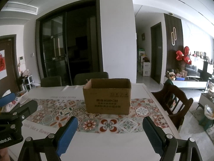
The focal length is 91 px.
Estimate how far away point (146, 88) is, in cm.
74.5
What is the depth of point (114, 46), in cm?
139.8
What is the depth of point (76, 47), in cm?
157.0
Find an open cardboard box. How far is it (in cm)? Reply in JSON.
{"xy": [107, 98], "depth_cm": 42.4}
